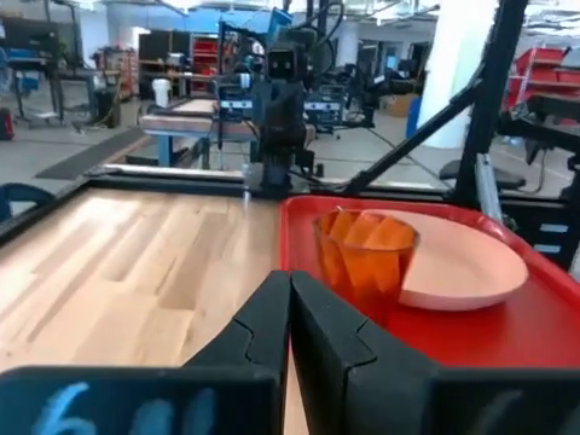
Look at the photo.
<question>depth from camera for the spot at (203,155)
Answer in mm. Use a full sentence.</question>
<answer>The distance between the lens and the spot at (203,155) is 2565 mm.</answer>
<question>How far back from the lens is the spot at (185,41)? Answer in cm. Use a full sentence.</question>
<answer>Looking through the camera, the spot at (185,41) is about 482.3 cm away.</answer>
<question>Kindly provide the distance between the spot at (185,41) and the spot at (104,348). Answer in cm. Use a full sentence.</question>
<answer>The straight-line distance between the spot at (185,41) and the spot at (104,348) is 518.4 cm.</answer>
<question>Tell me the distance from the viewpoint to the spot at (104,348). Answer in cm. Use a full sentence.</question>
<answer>The spot at (104,348) is at a depth of 33.7 cm.</answer>
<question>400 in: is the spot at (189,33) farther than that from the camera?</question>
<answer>No</answer>
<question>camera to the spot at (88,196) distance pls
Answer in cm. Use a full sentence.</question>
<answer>Along the camera's viewing axis, the spot at (88,196) is 69.7 cm out.</answer>
